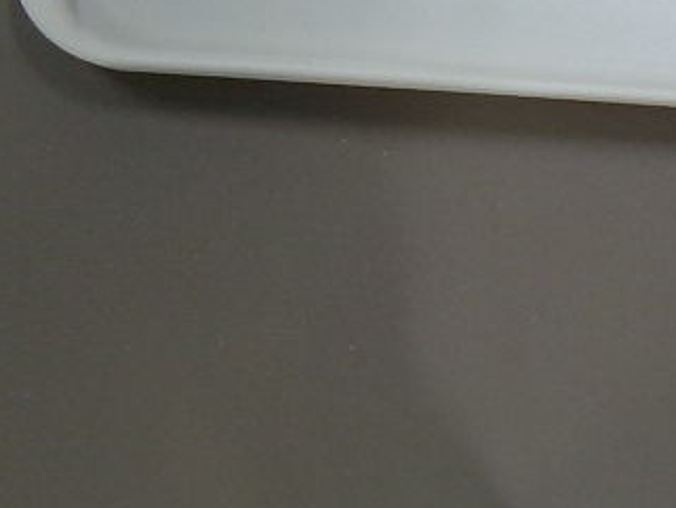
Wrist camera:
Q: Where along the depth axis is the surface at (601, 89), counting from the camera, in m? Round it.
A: around 0.27 m
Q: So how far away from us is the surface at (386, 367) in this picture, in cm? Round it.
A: around 27 cm
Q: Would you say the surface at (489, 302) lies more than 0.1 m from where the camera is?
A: yes
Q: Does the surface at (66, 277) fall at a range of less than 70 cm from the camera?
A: yes
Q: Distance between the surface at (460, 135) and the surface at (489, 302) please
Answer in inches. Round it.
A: around 2 in
